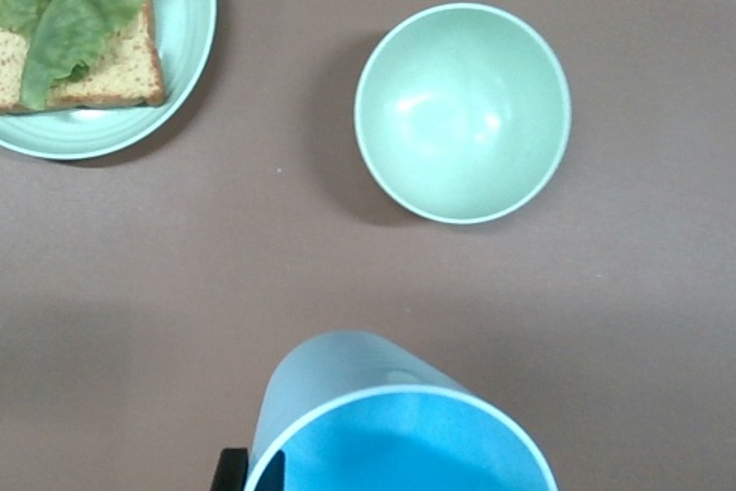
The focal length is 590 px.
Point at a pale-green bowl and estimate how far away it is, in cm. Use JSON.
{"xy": [462, 113], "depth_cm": 40.3}
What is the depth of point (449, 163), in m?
0.404
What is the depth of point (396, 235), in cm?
41.9
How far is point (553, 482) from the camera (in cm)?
13.2
